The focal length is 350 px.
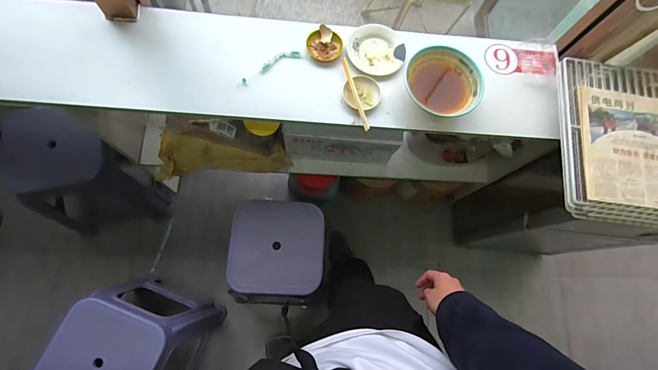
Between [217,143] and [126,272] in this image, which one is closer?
[217,143]

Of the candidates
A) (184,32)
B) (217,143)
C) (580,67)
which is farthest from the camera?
(217,143)

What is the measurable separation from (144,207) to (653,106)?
1.62 m

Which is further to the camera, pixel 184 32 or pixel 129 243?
pixel 129 243

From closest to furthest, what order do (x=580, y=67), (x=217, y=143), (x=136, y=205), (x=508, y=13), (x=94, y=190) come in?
(x=580, y=67), (x=217, y=143), (x=94, y=190), (x=136, y=205), (x=508, y=13)

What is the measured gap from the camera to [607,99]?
0.80 meters

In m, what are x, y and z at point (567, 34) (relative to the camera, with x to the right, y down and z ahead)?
(0.661, -0.417, 0.965)

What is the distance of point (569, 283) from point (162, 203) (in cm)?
173.5

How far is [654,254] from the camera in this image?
1518 millimetres

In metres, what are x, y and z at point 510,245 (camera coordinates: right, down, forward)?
(0.749, 0.249, 1.437)

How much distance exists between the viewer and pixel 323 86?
33.48 inches

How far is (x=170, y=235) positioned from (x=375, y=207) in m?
0.87

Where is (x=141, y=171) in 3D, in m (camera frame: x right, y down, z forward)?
(-0.680, -0.048, 1.262)

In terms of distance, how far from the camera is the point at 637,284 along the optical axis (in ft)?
4.87

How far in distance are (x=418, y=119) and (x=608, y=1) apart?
0.55 meters

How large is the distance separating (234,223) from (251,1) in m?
1.33

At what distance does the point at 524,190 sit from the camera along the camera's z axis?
126.1cm

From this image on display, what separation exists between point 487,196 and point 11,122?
5.434 feet

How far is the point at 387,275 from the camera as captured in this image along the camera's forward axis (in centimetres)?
148.1

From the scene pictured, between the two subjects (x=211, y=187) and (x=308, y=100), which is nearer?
(x=308, y=100)

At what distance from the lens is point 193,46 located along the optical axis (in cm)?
97.7

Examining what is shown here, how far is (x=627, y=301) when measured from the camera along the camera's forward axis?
4.818ft

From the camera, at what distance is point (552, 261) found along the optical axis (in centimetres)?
149.2
